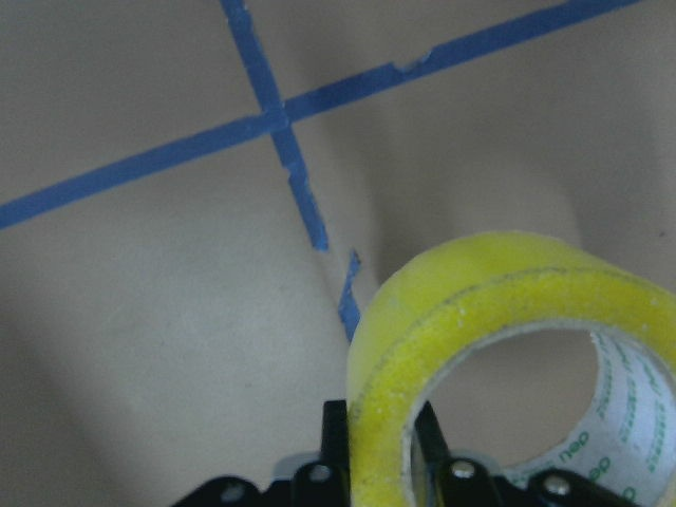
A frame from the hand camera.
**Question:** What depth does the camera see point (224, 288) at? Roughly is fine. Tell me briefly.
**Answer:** It's 23 cm away.

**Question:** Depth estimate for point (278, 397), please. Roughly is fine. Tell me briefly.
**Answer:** Somewhere near 25 cm.

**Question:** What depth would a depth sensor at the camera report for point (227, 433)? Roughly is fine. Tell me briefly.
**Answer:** Close to 25 cm.

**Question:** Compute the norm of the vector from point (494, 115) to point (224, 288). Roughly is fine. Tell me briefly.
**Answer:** approx 14 cm

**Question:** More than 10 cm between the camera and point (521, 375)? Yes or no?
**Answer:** yes

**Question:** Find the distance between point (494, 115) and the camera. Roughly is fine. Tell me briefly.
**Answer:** 21 cm, roughly.

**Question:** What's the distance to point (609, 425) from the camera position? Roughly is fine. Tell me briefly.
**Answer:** Somewhere near 17 cm.

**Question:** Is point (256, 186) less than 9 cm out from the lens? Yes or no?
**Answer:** no

